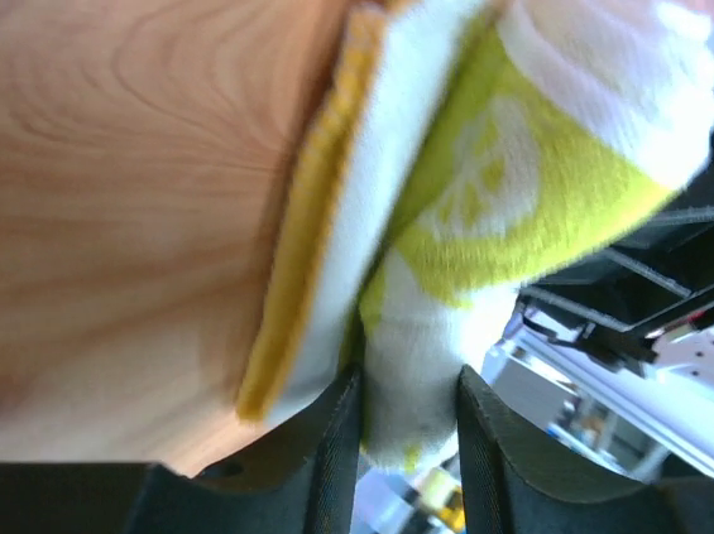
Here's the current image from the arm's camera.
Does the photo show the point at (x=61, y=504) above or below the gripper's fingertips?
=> Below
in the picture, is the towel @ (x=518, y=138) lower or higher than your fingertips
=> Higher
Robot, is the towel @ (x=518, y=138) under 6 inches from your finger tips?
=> Yes
